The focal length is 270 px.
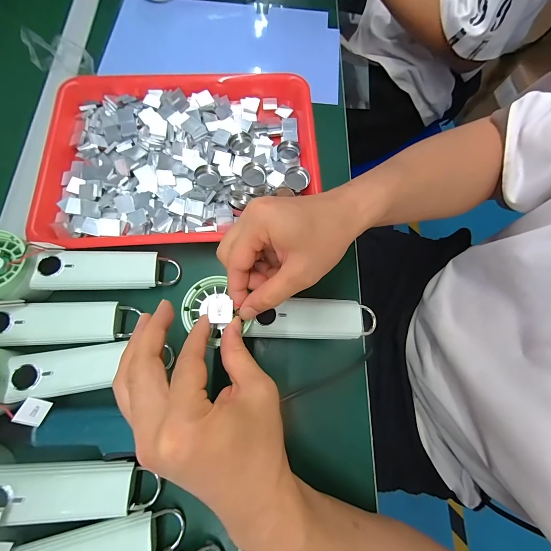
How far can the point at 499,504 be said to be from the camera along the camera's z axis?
12.47 inches

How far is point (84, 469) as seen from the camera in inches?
9.19

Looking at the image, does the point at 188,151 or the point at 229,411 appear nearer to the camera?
the point at 229,411

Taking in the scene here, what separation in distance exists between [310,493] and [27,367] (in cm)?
26.1

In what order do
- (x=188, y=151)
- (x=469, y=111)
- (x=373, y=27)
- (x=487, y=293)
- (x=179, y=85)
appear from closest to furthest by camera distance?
(x=487, y=293), (x=188, y=151), (x=179, y=85), (x=373, y=27), (x=469, y=111)

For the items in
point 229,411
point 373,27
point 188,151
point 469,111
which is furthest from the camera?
point 469,111

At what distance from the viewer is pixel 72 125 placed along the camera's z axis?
357 mm

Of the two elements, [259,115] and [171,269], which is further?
[259,115]

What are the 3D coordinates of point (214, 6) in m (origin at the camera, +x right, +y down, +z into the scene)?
(-0.103, -0.456, 0.456)

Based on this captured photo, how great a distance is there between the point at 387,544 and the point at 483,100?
154.5 cm

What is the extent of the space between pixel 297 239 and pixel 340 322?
0.116 metres

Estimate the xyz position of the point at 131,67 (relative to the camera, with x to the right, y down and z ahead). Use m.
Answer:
(-0.279, -0.403, 0.520)

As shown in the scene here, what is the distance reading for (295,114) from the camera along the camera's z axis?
1.261 ft

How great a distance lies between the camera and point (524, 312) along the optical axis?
255 millimetres

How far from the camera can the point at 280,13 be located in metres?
0.452

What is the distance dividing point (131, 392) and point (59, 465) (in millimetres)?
150

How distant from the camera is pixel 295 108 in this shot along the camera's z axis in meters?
0.384

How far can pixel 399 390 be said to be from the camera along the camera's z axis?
42.7 cm

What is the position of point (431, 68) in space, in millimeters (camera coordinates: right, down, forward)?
(290, -383, 498)

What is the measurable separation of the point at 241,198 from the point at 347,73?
0.463m

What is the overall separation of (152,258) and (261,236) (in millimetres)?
154

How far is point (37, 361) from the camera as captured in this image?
246 millimetres

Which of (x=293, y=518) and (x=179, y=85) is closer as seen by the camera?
(x=293, y=518)
